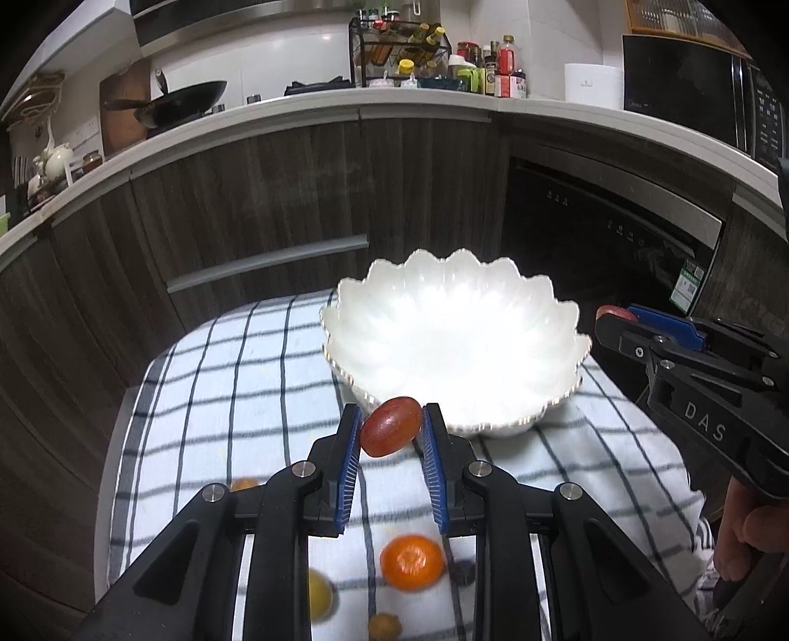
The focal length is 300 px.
Q: Checking: how far is the checked cloth from my camera right now? Measure in cm. Leave out the unit.
A: 30.7
Q: From the image, estimate how long the small red oval fruit seen at (390,428) really is. Measure in cm. Leave out the unit.
A: 2.9
Q: Before I do anything, I need to know how wide the small red oval fruit seen at (390,428) is. Measure in cm. Leave out the unit.
A: 1.9
Q: How long would a straight line from the checked cloth seen at (239,399) to the small red oval fruit seen at (390,428) be? Measure in cm. Leave out the unit.
A: 26.2
